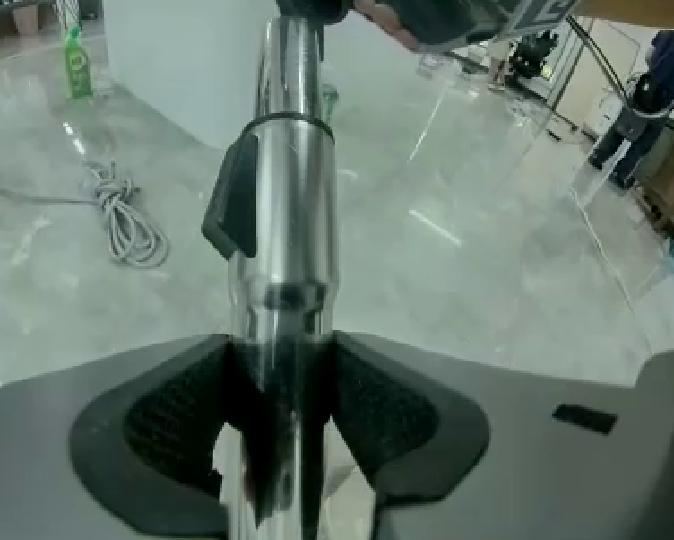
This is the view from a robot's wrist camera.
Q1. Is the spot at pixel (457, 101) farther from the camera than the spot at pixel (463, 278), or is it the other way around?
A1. the spot at pixel (457, 101)

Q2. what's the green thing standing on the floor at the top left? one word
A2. Bottle

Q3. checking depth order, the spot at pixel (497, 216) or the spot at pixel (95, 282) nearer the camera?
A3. the spot at pixel (95, 282)

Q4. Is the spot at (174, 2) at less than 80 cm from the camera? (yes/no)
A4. yes

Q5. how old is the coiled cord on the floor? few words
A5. Can't tell from the photo

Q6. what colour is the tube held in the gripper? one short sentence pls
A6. It's a shiny silver colour.

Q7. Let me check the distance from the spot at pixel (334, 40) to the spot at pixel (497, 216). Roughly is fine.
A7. 67 cm

